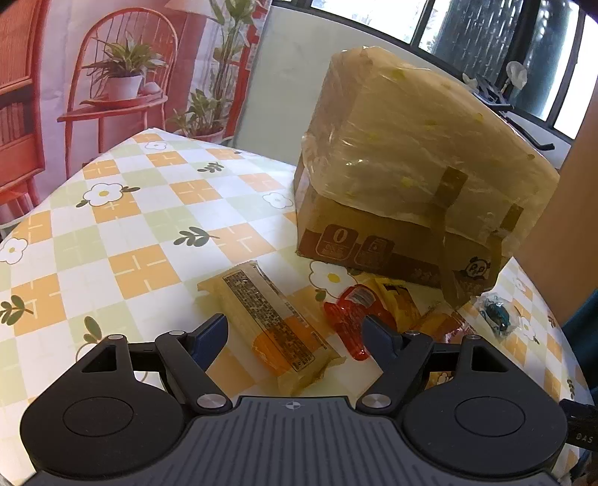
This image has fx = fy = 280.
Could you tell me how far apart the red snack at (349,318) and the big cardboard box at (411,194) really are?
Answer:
~13.0 cm
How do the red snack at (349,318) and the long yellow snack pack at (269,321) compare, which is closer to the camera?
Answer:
The long yellow snack pack sits closer.
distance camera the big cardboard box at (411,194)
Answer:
The depth is 24.8 cm.
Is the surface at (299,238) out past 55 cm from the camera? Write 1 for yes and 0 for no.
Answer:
0
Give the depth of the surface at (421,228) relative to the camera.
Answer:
That's 27.5 cm.
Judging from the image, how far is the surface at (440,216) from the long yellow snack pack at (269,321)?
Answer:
Somewhere around 20.1 cm.
